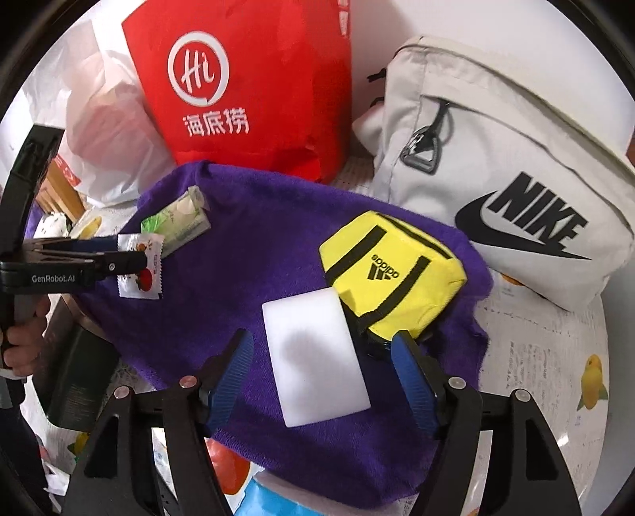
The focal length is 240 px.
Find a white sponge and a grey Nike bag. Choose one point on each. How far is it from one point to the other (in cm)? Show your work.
White sponge: pixel (316, 353), depth: about 13.5 cm
Grey Nike bag: pixel (508, 191), depth: about 13.6 cm
Offset across the image: about 17.8 cm
Depth offset = 13.6 - 13.5 = 0.1 cm
Distance = sqrt(offset across the image^2 + depth offset^2) = sqrt(17.8^2 + 0.1^2) = 17.8 cm
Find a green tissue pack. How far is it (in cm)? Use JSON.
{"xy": [181, 222], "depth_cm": 21.0}
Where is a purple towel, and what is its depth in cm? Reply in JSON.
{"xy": [270, 254], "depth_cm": 21.3}
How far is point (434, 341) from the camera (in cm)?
13.7
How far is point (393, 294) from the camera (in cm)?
15.4
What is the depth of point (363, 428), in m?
0.133
